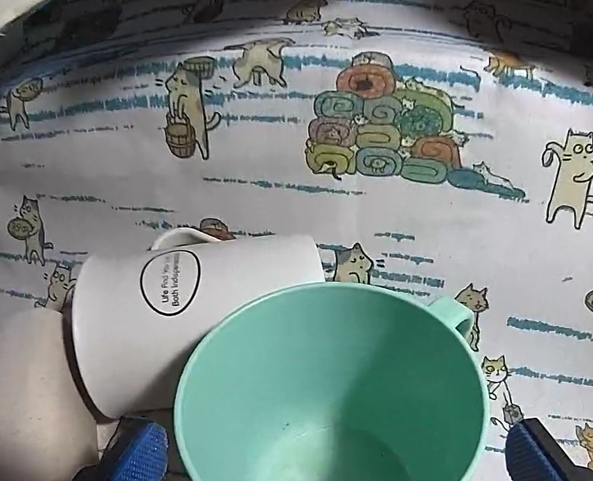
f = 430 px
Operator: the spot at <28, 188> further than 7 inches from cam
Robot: Yep
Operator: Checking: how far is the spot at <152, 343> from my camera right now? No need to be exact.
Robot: I'd estimate 16 centimetres.
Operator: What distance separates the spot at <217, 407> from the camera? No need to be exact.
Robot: 13 centimetres from the camera.
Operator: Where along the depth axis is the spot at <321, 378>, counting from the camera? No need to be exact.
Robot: The camera is 16 centimetres from the spot at <321, 378>.
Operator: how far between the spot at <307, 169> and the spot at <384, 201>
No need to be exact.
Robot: I'd say 4 centimetres.
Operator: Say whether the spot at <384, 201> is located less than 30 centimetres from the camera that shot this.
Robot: Yep
